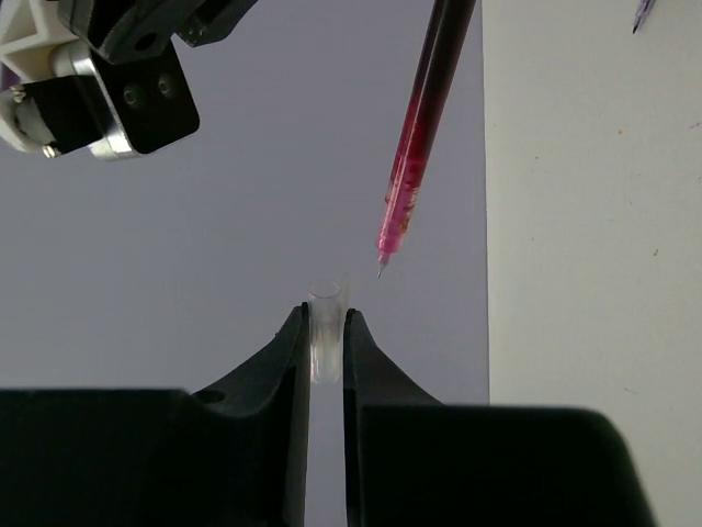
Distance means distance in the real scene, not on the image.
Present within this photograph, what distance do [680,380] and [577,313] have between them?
13.1 centimetres

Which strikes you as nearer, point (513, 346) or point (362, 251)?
point (513, 346)

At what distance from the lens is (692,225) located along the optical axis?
298 millimetres

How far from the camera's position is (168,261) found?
0.639m

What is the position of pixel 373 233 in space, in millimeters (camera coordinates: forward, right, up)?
(661, 37, 51)

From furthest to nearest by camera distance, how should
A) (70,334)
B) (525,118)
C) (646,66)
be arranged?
(70,334) → (525,118) → (646,66)

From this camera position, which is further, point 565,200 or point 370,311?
point 370,311

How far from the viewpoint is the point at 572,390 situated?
0.461m

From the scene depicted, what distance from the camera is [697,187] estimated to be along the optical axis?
292 mm

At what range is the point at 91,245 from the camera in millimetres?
625

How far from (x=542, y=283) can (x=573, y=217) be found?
9.9cm

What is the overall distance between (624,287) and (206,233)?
20.91 inches

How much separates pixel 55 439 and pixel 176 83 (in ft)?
0.567

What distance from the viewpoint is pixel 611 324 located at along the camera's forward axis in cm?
39.0

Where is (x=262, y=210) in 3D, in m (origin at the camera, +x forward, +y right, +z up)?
(0.643, -0.130, 0.084)

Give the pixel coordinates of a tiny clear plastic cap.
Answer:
(325, 303)

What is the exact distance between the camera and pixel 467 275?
68.2 centimetres

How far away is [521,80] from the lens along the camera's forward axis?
522 mm
